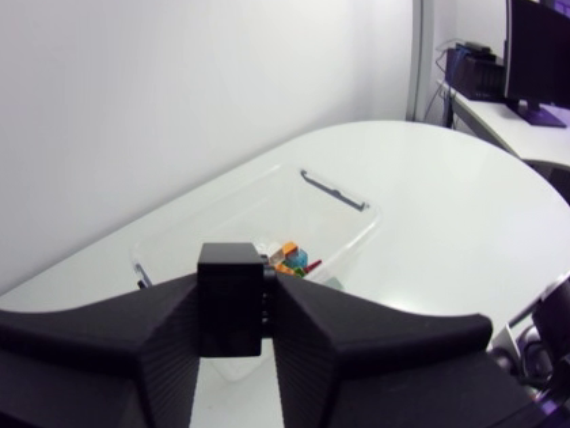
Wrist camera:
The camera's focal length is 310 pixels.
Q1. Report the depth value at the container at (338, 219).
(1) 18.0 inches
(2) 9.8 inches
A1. 1

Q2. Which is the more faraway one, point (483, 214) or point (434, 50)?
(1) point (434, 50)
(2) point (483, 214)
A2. 1

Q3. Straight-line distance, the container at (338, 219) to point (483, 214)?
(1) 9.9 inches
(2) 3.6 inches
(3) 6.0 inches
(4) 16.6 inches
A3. 4

